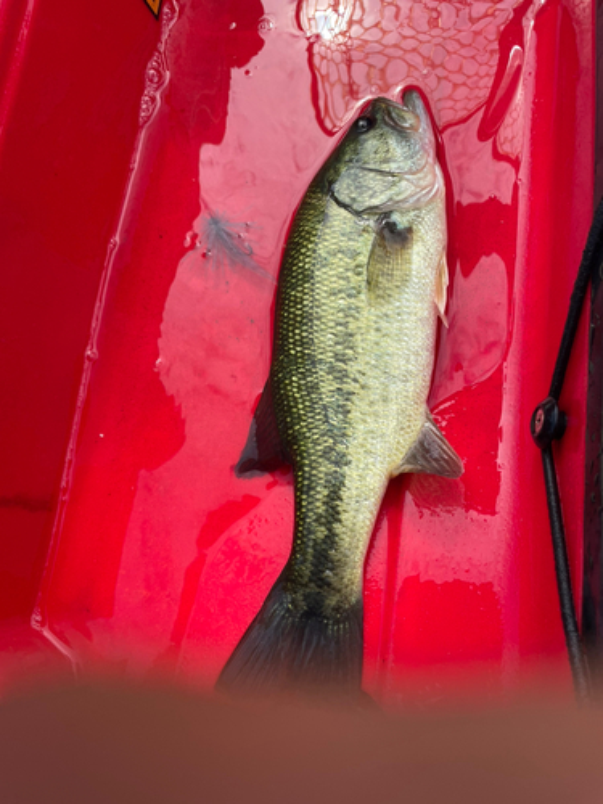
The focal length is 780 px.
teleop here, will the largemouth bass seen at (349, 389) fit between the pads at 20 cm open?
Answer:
yes
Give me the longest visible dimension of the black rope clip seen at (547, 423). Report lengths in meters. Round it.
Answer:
0.03
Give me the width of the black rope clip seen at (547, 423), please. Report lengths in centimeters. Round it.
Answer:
2
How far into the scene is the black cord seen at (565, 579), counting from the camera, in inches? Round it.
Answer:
16
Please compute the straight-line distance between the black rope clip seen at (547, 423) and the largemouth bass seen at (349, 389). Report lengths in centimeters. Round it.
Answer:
11
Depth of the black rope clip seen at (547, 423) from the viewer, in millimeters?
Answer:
428
